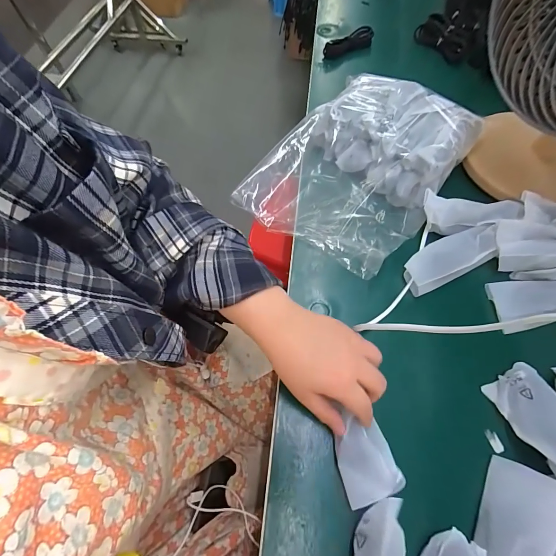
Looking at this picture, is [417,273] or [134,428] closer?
[134,428]

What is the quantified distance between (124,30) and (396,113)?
2118mm

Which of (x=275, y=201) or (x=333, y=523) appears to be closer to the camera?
(x=333, y=523)

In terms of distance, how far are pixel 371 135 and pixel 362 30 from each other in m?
0.349

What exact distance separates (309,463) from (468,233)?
1.059ft

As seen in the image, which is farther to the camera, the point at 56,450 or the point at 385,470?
the point at 385,470

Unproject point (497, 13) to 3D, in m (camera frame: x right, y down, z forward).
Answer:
(0.223, -0.268, 0.317)

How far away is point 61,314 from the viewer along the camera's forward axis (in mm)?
166

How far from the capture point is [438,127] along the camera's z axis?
1.361 ft

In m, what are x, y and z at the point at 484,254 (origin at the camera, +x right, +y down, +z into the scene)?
(0.249, -0.029, 0.375)

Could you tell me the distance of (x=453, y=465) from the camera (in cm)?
30.7

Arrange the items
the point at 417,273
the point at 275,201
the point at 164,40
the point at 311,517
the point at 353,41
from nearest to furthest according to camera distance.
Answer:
the point at 311,517
the point at 417,273
the point at 275,201
the point at 353,41
the point at 164,40

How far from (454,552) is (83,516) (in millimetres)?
268

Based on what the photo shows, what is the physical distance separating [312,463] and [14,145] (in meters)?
0.324

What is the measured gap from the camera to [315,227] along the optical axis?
403 millimetres

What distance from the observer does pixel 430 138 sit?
40.1 cm

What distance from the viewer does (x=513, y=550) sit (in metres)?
0.244

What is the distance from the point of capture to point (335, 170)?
461mm

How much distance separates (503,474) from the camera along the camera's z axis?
275 mm

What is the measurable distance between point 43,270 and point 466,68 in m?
0.741

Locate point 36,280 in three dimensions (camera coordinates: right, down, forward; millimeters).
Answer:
(-125, 1, 161)

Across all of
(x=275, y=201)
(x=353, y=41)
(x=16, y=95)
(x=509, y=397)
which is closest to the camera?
(x=16, y=95)

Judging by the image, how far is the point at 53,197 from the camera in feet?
0.553
